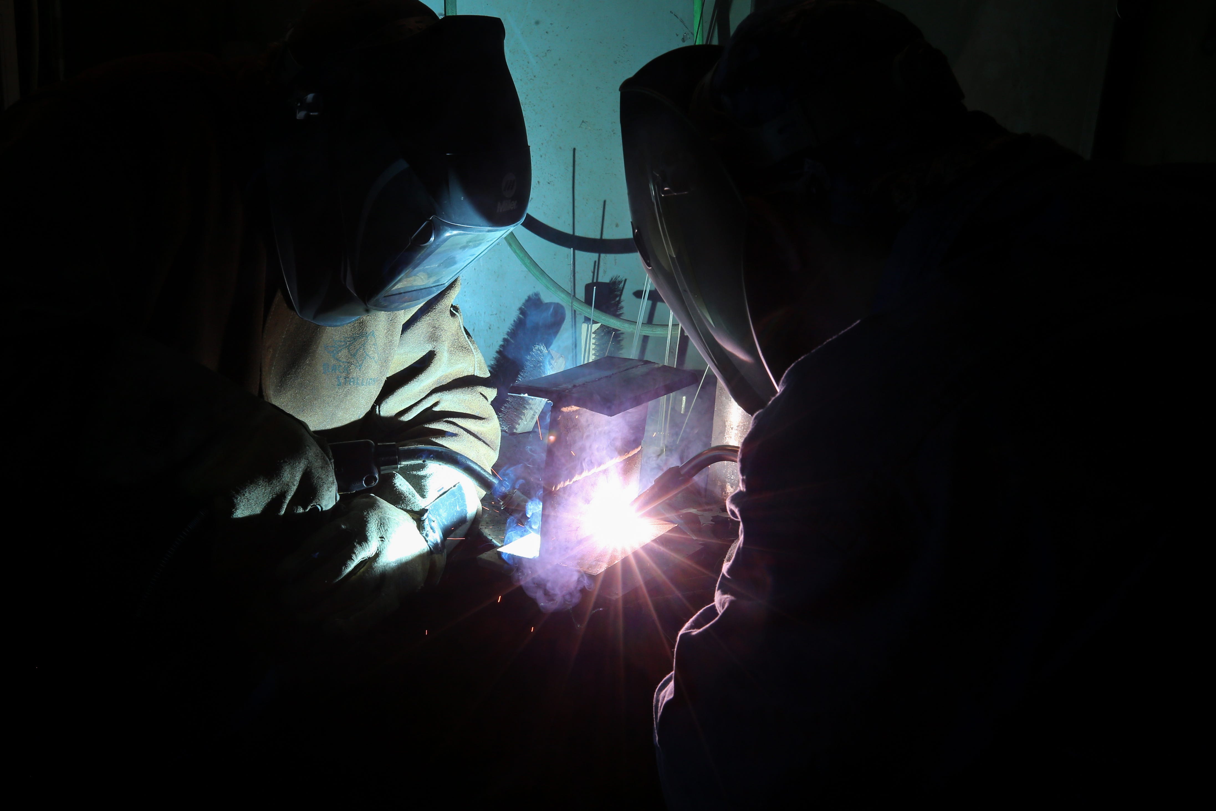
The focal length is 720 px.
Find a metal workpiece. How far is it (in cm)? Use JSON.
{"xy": [609, 384], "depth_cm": 69.3}
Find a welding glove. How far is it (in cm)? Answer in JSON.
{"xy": [370, 556], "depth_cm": 68.9}
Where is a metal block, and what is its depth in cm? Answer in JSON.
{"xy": [596, 450], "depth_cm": 73.9}
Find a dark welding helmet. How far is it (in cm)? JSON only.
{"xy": [690, 220], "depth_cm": 55.0}
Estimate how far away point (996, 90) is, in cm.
97.5
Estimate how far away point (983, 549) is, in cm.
36.1
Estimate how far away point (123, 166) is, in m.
0.570
